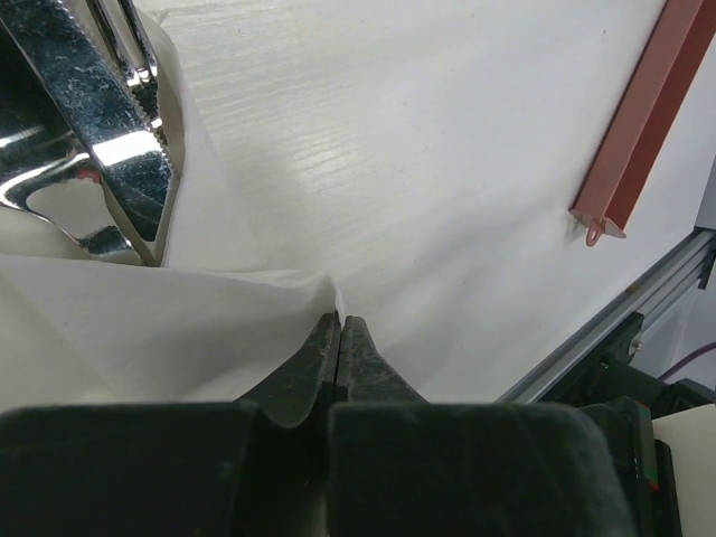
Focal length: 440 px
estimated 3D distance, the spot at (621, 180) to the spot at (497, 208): 126 millimeters
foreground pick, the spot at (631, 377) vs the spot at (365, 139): the spot at (365, 139)
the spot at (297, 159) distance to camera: 157 millimeters
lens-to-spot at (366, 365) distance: 96 millimeters
